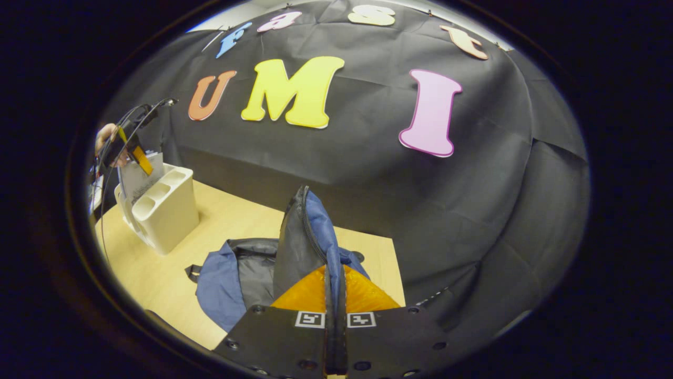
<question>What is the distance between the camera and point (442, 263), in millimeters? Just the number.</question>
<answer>533</answer>
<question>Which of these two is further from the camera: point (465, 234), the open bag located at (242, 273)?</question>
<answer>point (465, 234)</answer>
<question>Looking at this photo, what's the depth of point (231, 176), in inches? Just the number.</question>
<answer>24.8</answer>
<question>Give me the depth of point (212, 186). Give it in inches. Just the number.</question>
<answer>27.8</answer>
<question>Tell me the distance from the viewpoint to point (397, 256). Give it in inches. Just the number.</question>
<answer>24.1</answer>
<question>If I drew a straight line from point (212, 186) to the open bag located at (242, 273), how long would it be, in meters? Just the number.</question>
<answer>0.623</answer>
